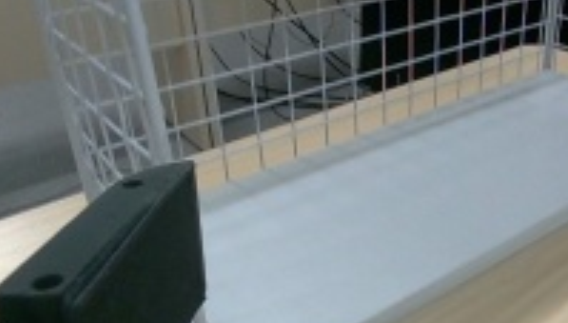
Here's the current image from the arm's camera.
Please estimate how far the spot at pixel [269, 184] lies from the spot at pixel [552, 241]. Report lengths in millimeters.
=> 176 millimeters
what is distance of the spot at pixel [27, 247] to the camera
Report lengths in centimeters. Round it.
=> 39 centimeters
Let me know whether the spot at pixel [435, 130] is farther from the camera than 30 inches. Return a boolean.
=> false
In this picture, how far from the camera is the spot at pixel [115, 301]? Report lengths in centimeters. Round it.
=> 8 centimeters
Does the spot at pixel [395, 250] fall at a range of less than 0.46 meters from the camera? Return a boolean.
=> true
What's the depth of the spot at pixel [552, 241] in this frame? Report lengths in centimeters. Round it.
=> 34 centimeters
